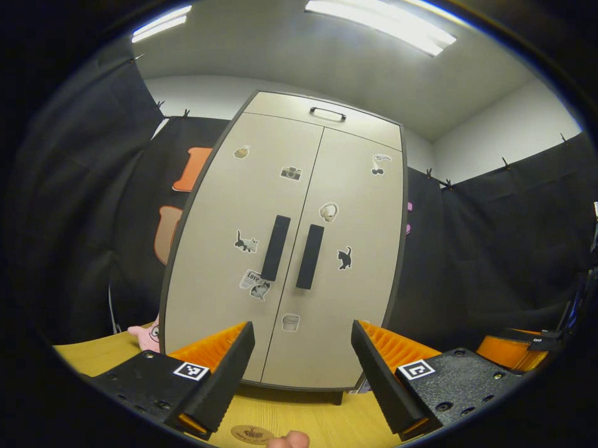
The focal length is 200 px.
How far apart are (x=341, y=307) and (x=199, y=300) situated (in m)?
0.343

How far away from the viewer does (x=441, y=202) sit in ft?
4.025

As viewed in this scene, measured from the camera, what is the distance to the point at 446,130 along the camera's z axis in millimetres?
1761

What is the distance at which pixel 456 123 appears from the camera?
1.558 meters

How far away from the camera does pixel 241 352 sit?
0.107 m

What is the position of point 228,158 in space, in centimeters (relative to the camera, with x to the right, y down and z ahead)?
(-19.5, -20.6, 50.1)

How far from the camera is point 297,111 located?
0.573 metres

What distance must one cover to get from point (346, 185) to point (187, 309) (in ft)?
1.788

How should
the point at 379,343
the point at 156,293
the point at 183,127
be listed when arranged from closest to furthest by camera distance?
the point at 379,343 → the point at 156,293 → the point at 183,127

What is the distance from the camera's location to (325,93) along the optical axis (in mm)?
1913

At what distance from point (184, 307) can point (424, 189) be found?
1.547m

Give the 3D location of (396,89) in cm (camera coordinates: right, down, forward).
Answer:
(105.0, -169.6, 151.4)

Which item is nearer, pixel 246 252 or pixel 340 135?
pixel 246 252

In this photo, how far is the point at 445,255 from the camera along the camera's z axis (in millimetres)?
1093

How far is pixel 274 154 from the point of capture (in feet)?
1.696

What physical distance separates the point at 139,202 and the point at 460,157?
109.03 inches

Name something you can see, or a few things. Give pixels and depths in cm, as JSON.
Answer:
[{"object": "cabinet", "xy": [287, 248], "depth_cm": 45.9}]
